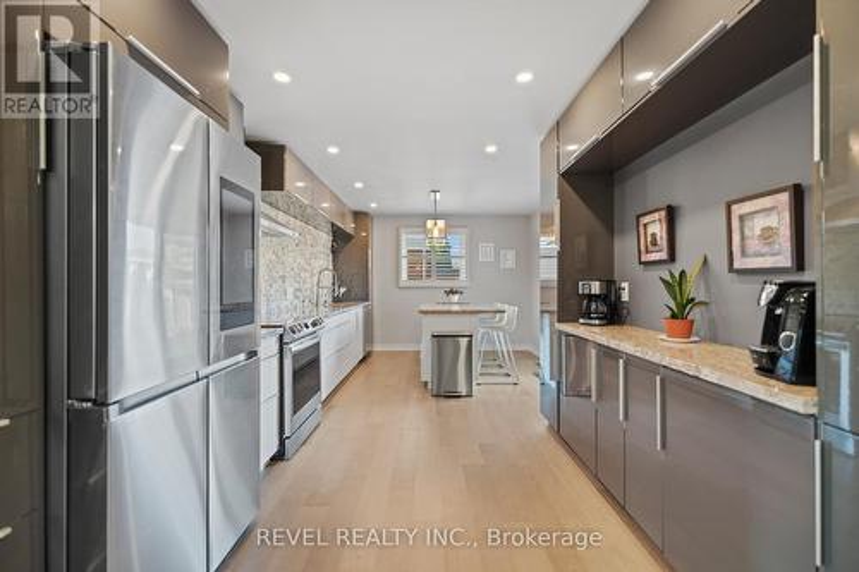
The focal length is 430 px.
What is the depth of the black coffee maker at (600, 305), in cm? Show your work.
Opposite edges: (598, 279), (598, 325)
Actual span: about 32.8 cm
Span in the image = 325 - 279 = 46 px
Depth = focal length * actual span / span in the image = 430 * 32.8 / 46 = 306.6 cm
